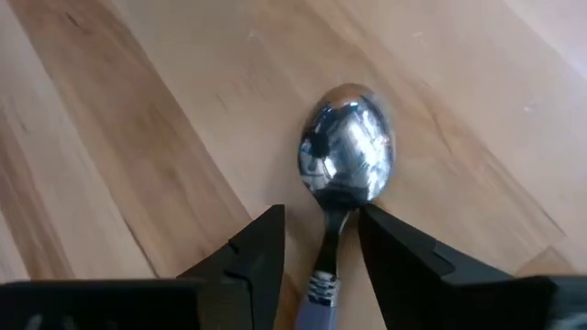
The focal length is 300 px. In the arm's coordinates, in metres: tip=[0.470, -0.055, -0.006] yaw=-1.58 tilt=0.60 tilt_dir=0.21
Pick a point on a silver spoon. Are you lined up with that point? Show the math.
Silver spoon: pixel (344, 160)
Spot straight below the gripper: (327, 216)
Gap right in the image ≈ 0.006 m
Gap up in the image ≈ 0.017 m
Image right, in the arm's axes = (cos(yaw), sin(yaw)) = (cos(-1.58), sin(-1.58)) = (-0.009, -1.000)
Image up, in the arm's axes = (-sin(yaw), cos(yaw)) = (1.000, -0.009)
Move = gap right × image right + gap up × image up = 0.006 × (-0.009, -1.000) + 0.017 × (1.000, -0.009) = (0.017, -0.006) m
Target = tip + move = (0.470, -0.055) + (0.017, -0.006) = (0.487, -0.061) m
Length of the move = √(0.017² + (-0.006)²) = 0.018 m
Lined up (within 0.02 m)? 0.018 < 0.02, so yes
